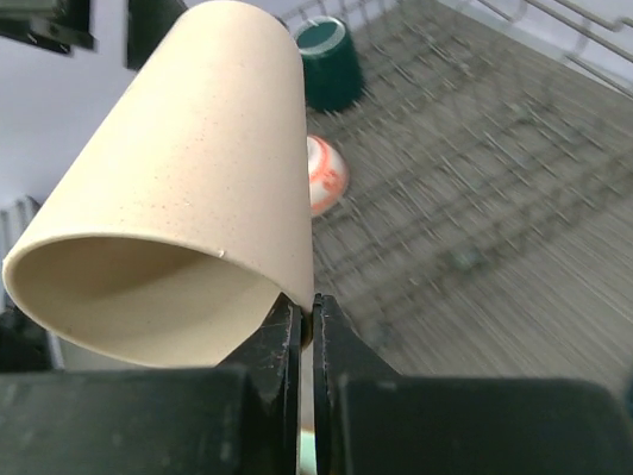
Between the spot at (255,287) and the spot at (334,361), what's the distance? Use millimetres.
91 mm
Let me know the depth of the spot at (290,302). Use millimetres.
127 mm
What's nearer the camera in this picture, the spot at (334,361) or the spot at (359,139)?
the spot at (334,361)
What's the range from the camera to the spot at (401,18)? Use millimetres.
716 mm
